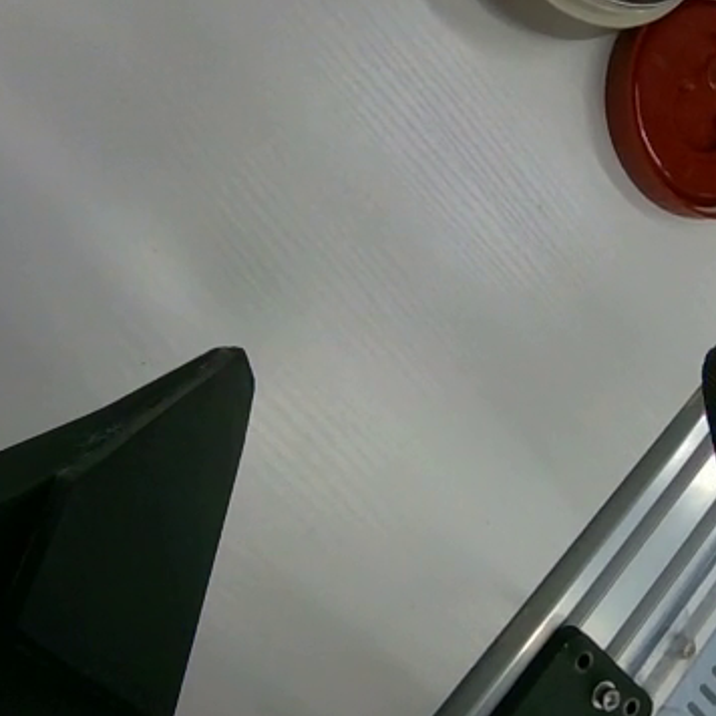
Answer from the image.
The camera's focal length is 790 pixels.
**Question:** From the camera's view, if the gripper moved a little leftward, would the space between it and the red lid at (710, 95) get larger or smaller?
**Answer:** larger

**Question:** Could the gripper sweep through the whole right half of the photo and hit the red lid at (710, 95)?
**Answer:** yes

